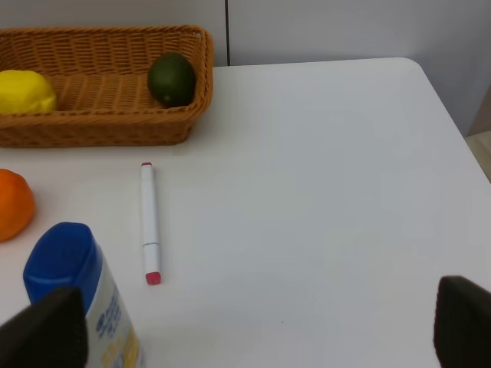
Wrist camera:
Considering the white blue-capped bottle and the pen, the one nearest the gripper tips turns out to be the white blue-capped bottle.
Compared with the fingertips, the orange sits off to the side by 0.21m to the left.
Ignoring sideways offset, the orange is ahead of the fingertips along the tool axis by 0.30m.
